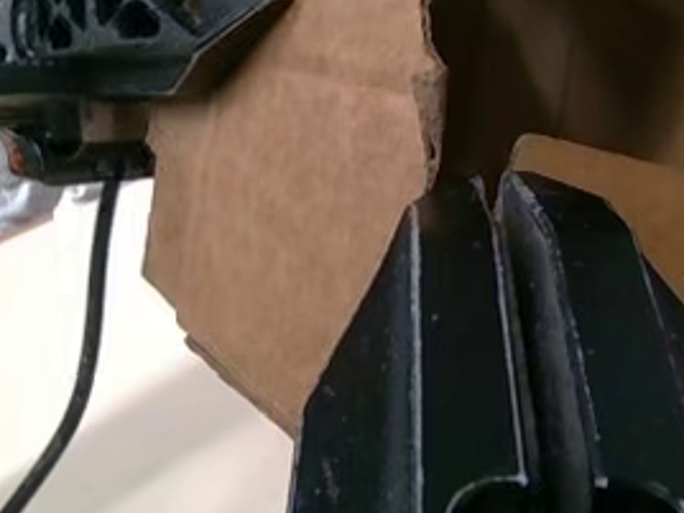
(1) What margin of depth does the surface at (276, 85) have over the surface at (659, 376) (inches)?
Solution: 2.3 in.
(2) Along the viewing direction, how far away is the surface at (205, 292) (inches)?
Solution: 5.5 in.
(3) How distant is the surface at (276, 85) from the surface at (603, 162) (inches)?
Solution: 1.6 in.
